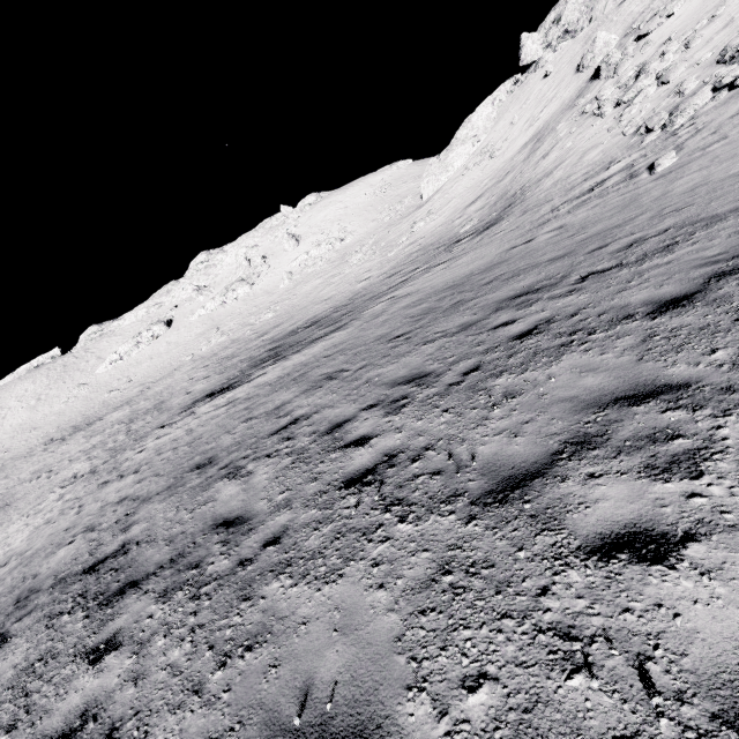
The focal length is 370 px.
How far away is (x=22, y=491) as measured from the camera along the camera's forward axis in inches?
1136

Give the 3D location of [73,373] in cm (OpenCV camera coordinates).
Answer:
(-4669, 64, 5825)

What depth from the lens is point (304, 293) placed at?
45625 millimetres

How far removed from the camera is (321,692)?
2699mm

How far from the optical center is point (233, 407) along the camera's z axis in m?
14.8

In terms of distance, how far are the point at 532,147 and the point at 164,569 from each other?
121ft

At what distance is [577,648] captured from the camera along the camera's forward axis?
2.22 meters

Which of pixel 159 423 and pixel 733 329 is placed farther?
pixel 159 423

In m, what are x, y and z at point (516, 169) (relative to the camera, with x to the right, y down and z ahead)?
(12.07, -16.42, 30.28)

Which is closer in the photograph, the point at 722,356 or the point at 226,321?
the point at 722,356

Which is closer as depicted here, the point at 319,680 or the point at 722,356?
the point at 319,680

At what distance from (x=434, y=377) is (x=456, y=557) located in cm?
416

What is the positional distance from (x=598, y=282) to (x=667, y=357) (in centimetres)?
385

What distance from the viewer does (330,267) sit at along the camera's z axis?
157 ft

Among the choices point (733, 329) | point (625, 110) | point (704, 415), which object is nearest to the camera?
point (704, 415)

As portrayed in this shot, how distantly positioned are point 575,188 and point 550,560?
21.2 meters

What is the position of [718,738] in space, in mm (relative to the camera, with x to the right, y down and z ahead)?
(1592, 1682, 1685)

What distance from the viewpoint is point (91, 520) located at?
1068 centimetres

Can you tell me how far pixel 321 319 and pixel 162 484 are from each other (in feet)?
66.0

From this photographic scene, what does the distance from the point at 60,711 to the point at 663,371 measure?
292 inches

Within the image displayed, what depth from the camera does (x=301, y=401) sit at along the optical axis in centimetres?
1012

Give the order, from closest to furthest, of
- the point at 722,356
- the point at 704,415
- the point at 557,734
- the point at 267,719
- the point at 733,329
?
1. the point at 557,734
2. the point at 267,719
3. the point at 704,415
4. the point at 722,356
5. the point at 733,329

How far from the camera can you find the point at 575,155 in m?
22.9
